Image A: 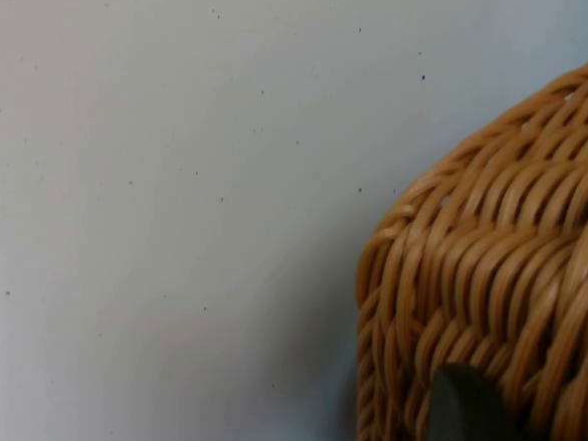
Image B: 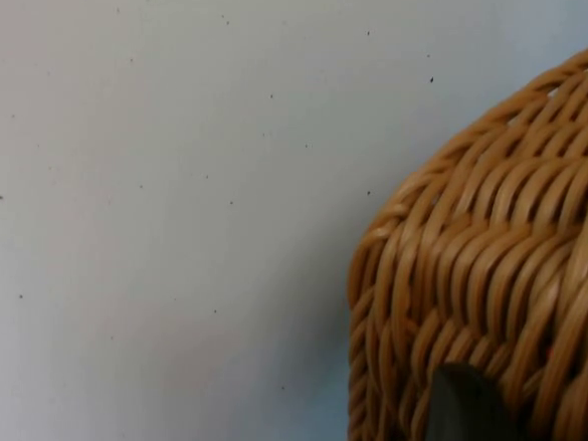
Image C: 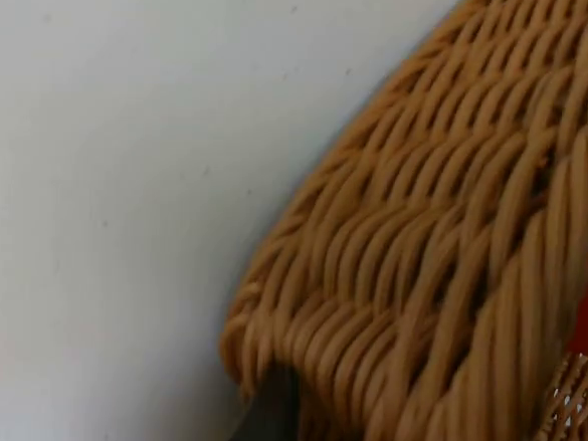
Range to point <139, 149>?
12.1 cm

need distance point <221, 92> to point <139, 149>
2.3 cm

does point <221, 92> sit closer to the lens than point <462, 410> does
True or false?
false

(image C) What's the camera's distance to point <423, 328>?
10.1 cm

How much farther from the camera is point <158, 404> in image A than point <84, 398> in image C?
8.7 cm

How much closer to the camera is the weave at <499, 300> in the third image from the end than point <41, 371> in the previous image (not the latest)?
5.6 cm

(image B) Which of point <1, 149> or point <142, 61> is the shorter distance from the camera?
point <1, 149>

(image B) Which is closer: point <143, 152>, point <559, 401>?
point <559, 401>

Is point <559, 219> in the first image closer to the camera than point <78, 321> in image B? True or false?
true

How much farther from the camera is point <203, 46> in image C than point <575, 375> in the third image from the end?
2.1 cm

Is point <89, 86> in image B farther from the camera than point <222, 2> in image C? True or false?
true

